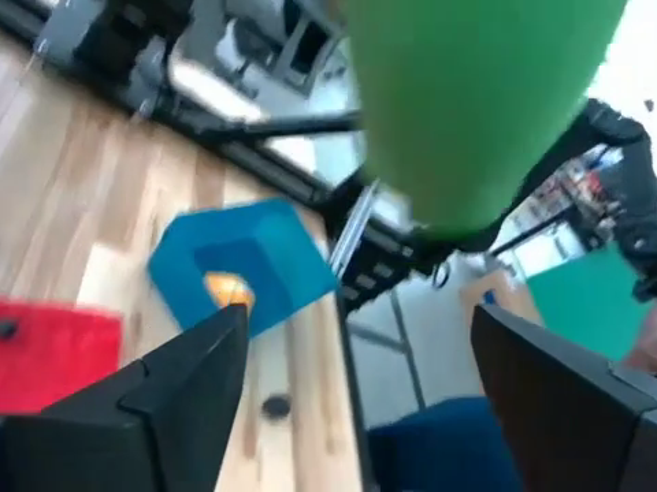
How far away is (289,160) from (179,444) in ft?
2.149

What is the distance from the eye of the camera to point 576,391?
2.73 inches

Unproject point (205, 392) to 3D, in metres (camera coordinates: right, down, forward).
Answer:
(-0.021, 0.025, 0.076)

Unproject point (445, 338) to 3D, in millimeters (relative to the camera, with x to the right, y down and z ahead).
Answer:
(780, 617, 2951)

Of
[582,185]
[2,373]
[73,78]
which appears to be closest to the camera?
[2,373]

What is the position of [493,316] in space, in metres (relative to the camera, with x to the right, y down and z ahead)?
(0.036, 0.016, 0.097)

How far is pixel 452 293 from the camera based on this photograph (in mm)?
3470

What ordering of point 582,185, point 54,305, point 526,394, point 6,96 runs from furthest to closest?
point 582,185
point 6,96
point 54,305
point 526,394

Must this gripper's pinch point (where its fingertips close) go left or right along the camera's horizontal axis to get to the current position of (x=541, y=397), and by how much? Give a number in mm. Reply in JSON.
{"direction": "right", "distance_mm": 28}

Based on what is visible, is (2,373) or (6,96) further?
(6,96)

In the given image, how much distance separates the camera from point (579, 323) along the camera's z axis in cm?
331.0

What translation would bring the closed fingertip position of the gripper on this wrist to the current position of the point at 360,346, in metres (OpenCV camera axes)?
(0.148, 0.477, 2.082)

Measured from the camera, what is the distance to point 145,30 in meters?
0.470

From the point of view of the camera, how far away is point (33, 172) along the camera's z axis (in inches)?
15.32

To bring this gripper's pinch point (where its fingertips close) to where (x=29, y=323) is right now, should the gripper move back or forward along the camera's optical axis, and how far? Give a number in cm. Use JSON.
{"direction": "forward", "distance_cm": 20.9}

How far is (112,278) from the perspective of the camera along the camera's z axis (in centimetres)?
39.1

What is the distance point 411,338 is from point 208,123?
2.242m

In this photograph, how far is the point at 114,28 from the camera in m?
0.463

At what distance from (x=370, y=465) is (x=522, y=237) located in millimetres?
4468

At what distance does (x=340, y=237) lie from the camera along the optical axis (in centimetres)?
68.4

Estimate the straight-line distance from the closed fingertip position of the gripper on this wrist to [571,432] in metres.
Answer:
0.049

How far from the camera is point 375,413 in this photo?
77.85 inches

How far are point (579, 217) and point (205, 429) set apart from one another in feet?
14.413

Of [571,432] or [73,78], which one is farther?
[73,78]

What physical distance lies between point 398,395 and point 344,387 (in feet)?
5.873

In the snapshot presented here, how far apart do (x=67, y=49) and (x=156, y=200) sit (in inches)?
7.20

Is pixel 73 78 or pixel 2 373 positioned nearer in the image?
pixel 2 373
